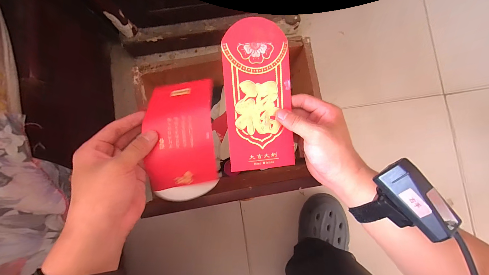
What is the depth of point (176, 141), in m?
0.26
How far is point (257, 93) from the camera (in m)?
0.27
